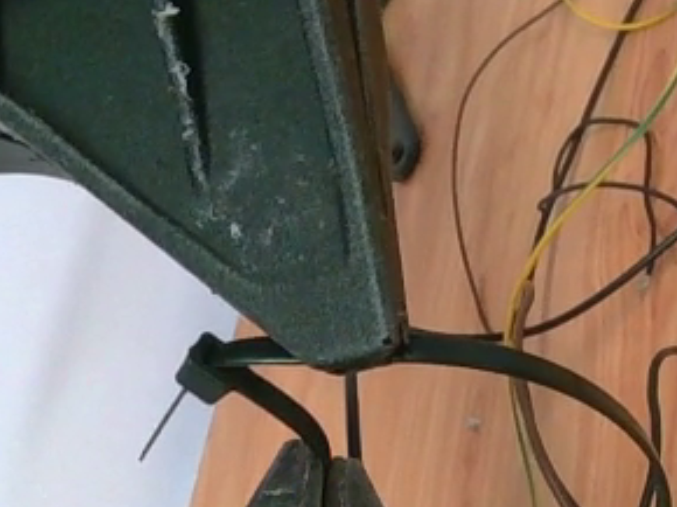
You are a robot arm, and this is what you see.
(1) Camera-to-point at (134, 279) range? Roughly is fine. Answer in a sentence.
Solution: The depth is 56 cm.
(2) Could you estimate how far the point at (589, 54) is from the camera? Roughly is fine. Tell me briefly.
Solution: 35 cm, roughly.
(3) Determine whether the point at (617, 283) is located at a distance greater than 60 cm from the camera. Reply YES or NO.
Solution: NO
(4) Tell me whether the point at (498, 8) is closer to the camera than the point at (89, 176). Reply YES or NO.
Solution: NO
(5) I want to know how far the point at (227, 440) is from the camera. Roughly is fine. Answer in a sentence.
Solution: That's 51 cm.
(6) How far are the point at (498, 8) and the point at (589, 54) from each other? Roughly is fine. Tell me briefly.
Solution: Roughly 9 cm in a straight line.
